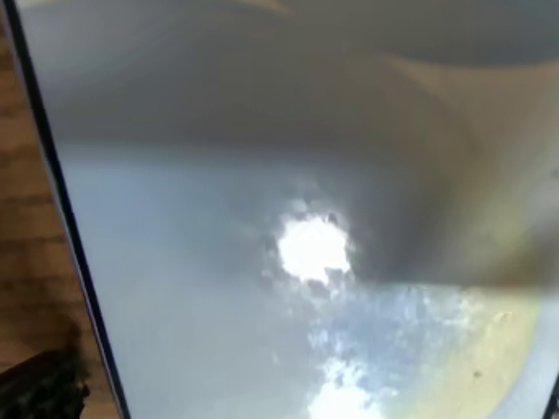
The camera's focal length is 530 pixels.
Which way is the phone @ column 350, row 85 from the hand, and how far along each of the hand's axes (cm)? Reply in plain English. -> You'd move 0.3 centimeters to the right, 5.6 centimeters up and 0.7 centimeters back.
